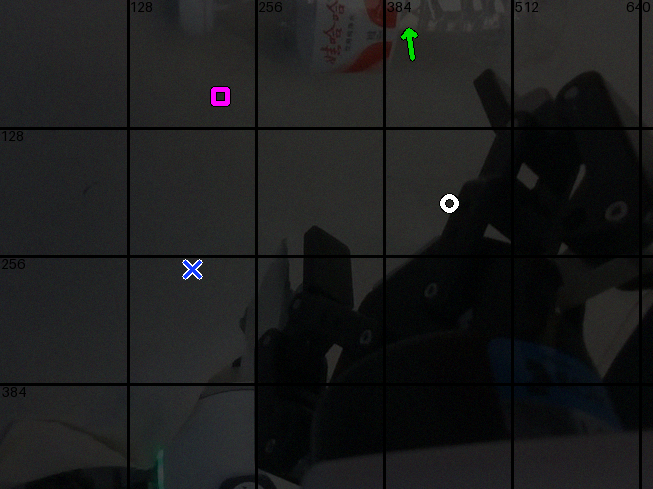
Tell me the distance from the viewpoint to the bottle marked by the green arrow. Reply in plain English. The camera is separated from the bottle marked by the green arrow by 35.7 cm.
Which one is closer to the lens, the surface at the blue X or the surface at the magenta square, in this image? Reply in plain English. In the comparison between the surface at the blue X and the surface at the magenta square, the closer to the camera is the surface at the magenta square.
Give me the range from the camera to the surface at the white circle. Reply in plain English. The camera is separated from the surface at the white circle by 53.0 cm.
